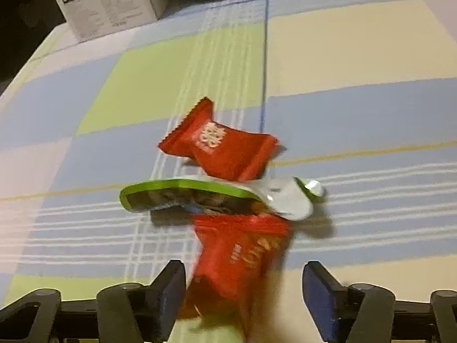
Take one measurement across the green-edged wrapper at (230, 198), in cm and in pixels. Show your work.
Actual size ≈ 11.7 cm
Edges: (120, 197), (321, 199)
Size in pixels = √((321 - 120)² + (199 - 197)²) = 201 px
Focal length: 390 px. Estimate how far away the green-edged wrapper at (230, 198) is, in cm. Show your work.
Depth = focal length × actual size / size in pixels = 390 × 11.7 / 201 = 22.7 cm
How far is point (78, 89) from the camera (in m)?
0.402
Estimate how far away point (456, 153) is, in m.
0.209
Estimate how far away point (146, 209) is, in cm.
22.5
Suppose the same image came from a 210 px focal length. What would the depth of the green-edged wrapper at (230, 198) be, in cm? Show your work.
Depth = focal length × actual size / size in pixels = 210 × 11.7 / 201 = 12.2 cm
